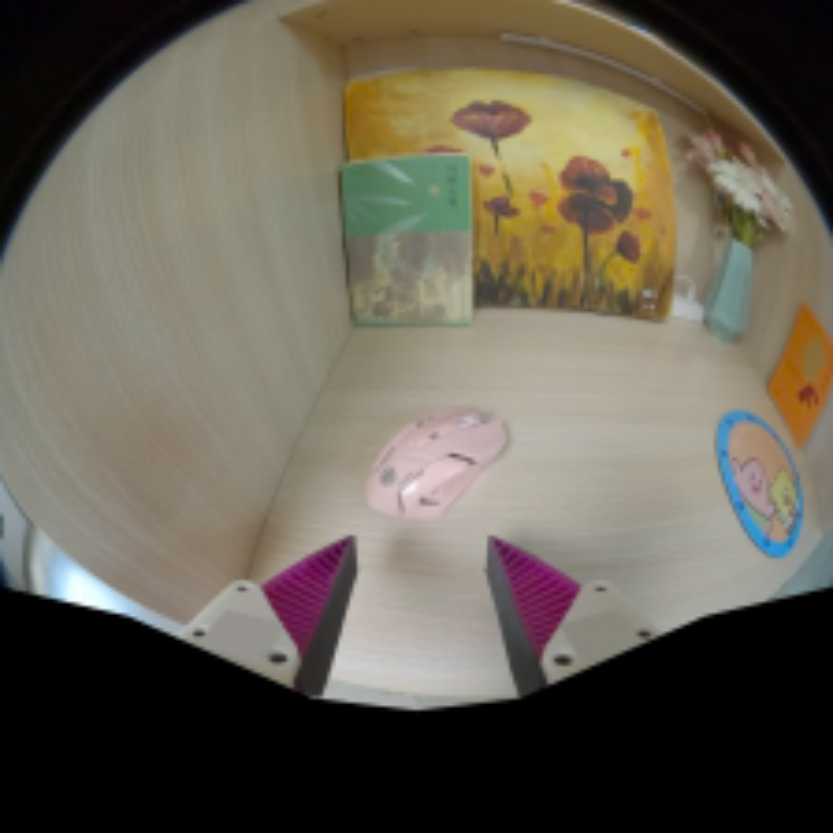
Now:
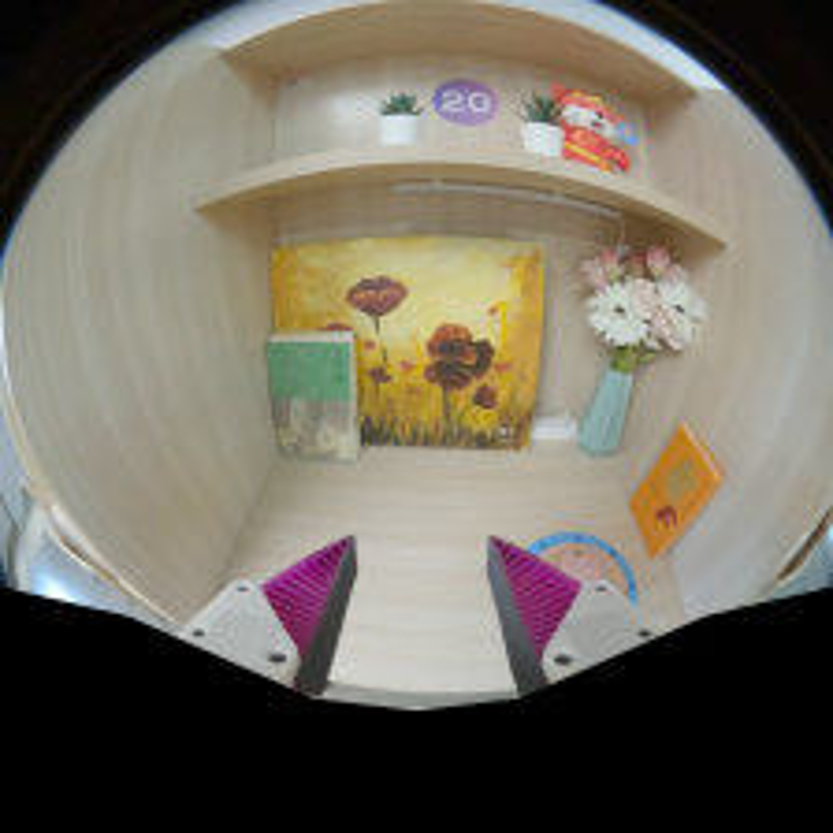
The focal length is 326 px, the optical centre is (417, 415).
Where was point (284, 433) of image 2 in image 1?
[362, 289]
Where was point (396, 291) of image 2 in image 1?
[517, 116]
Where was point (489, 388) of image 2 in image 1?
[631, 236]
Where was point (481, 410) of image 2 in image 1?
[625, 263]
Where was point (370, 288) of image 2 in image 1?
[483, 110]
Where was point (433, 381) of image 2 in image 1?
[570, 219]
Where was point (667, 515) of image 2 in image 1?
[808, 395]
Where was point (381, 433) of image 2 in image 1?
[502, 287]
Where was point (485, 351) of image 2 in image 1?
[624, 193]
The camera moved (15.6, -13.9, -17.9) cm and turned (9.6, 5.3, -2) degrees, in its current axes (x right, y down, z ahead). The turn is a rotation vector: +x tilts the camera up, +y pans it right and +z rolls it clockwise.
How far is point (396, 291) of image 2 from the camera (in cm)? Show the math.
In image 1: (517, 116)
Lens distortion: too large to triangulate
Estimated depth ≈ 53.0 cm
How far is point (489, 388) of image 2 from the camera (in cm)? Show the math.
In image 1: (631, 236)
Lens distortion: too large to triangulate
Estimated depth ≈ 58.3 cm
